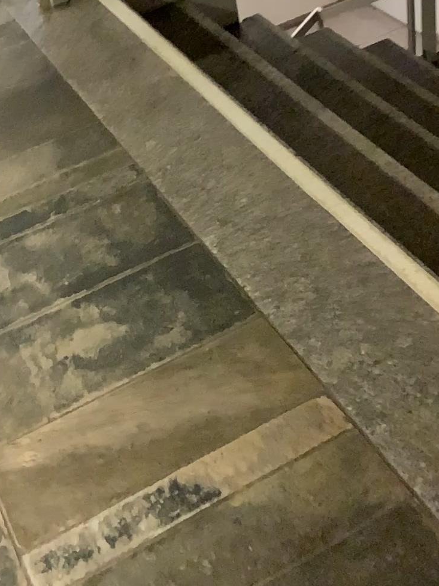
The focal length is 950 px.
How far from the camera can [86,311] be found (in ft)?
6.42

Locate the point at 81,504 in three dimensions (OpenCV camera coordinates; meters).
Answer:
(-0.23, 0.35, 1.62)

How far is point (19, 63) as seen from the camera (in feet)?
9.11

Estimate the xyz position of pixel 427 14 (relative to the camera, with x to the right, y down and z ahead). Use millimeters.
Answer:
(828, -1099, 3706)

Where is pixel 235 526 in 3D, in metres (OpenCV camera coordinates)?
(0.02, 0.36, 1.54)

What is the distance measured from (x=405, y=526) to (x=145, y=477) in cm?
43

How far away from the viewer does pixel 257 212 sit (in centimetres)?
209

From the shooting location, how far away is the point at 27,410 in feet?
5.85

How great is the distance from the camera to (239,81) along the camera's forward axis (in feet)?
8.97

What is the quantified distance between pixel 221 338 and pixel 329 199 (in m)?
0.45

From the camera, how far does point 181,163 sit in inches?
89.9

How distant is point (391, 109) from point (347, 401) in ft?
4.94

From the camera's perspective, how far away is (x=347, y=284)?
1.89m

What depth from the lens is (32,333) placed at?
1928mm

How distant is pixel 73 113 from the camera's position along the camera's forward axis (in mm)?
2529
